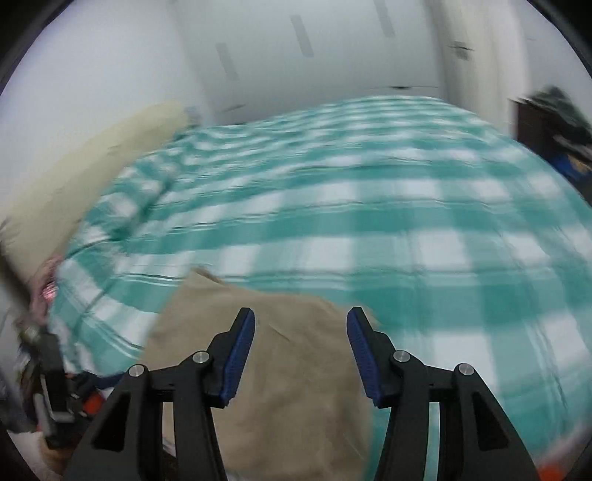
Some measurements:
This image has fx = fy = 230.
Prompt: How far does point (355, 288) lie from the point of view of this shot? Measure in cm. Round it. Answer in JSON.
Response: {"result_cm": 30}

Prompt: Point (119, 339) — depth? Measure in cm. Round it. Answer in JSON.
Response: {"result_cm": 34}

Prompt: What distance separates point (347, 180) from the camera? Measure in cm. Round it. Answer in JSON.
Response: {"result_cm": 49}

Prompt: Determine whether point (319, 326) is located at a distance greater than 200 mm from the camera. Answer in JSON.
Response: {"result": true}

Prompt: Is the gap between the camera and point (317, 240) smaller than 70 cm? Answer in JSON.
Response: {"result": true}

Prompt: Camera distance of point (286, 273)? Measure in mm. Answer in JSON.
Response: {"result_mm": 350}

